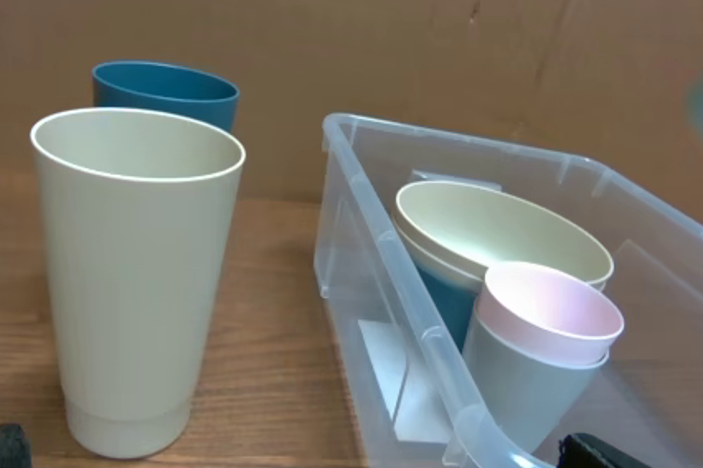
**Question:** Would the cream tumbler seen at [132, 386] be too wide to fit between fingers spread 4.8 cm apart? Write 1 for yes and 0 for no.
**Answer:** 1

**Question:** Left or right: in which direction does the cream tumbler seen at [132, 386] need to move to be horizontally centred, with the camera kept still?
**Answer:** right

